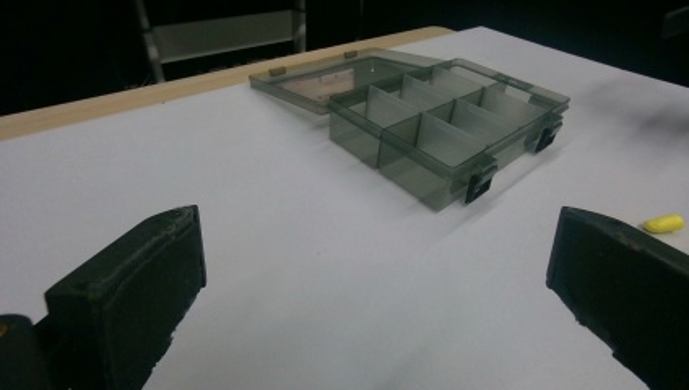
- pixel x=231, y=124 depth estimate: 0.336 metres.
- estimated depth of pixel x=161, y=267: 0.068 metres.
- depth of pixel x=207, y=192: 0.263 metres.
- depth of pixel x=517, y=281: 0.221 metres.
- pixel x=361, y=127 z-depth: 0.279 metres.
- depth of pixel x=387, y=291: 0.209 metres.
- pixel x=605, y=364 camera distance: 0.185 metres.
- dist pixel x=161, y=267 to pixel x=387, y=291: 0.160 metres.
